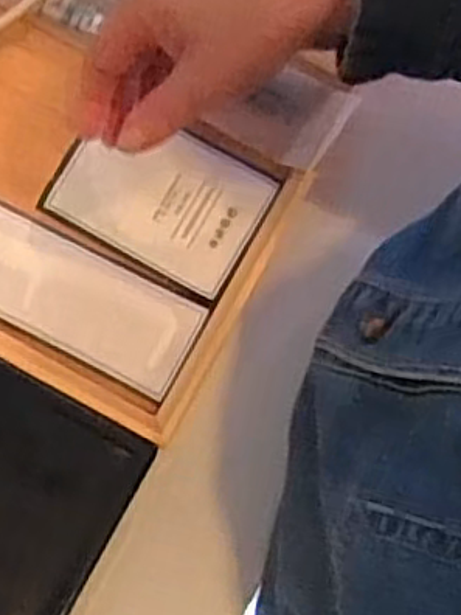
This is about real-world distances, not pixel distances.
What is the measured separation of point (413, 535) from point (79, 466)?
0.22 m

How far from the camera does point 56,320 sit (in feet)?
1.56

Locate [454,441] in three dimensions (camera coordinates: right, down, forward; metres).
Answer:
(0.063, 0.038, 0.270)

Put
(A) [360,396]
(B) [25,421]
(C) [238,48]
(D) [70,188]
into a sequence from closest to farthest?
(A) [360,396]
(C) [238,48]
(B) [25,421]
(D) [70,188]

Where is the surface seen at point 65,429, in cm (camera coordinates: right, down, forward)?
(-8.0, 5.9, 44.9)

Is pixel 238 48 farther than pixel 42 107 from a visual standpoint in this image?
No

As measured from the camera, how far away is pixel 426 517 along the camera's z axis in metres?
0.27

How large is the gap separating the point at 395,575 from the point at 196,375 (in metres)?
0.22

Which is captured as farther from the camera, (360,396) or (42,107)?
(42,107)

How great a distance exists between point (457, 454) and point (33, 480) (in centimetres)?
24.3

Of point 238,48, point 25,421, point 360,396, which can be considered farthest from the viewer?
point 25,421

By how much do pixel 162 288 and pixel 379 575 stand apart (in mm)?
242

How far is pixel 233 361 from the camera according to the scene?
0.47m

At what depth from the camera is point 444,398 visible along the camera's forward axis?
28.1cm

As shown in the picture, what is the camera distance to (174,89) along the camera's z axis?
1.322ft

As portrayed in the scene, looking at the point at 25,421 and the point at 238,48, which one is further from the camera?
the point at 25,421

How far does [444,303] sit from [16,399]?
0.743 feet

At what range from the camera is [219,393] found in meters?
0.47

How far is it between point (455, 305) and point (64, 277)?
0.783 feet

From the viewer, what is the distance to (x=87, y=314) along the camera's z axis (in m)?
0.48

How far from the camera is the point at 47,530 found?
0.45m

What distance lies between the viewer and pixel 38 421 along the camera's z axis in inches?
17.69

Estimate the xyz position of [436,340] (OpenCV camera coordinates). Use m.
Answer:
(0.065, 0.011, 0.302)
